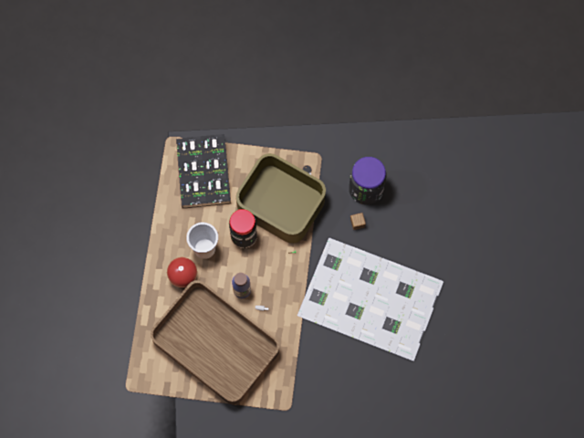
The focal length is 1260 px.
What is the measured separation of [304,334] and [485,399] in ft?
1.492

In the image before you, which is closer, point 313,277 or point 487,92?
point 313,277

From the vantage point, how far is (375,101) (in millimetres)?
3966

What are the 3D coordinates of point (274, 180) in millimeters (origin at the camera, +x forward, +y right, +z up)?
(3128, -44, 96)

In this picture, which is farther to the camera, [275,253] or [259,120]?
[259,120]

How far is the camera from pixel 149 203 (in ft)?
12.660

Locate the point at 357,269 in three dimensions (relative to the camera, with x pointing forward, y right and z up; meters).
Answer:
(3.060, 0.159, -0.123)

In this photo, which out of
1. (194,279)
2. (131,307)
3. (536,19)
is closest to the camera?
(194,279)

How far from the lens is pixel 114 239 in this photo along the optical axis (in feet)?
12.540

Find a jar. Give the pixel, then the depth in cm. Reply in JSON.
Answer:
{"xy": [243, 228], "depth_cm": 296.7}

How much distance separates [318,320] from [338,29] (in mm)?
1335

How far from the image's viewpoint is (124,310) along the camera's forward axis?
3753mm

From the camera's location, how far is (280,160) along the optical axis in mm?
3069

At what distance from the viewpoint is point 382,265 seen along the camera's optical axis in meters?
3.063

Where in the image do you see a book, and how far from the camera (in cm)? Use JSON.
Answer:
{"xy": [203, 171], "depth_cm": 311.3}

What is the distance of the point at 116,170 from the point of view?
389.2cm

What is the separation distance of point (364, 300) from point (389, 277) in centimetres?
8.3

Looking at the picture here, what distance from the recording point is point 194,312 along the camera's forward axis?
3022mm

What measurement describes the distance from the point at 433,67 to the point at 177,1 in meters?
0.855
